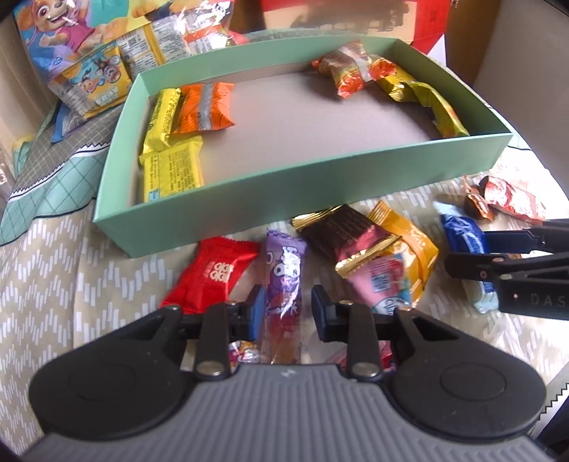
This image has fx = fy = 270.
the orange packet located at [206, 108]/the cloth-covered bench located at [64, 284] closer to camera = the cloth-covered bench
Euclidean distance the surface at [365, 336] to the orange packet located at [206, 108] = 26.0 centimeters
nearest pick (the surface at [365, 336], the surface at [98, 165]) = the surface at [365, 336]
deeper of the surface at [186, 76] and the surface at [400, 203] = the surface at [186, 76]
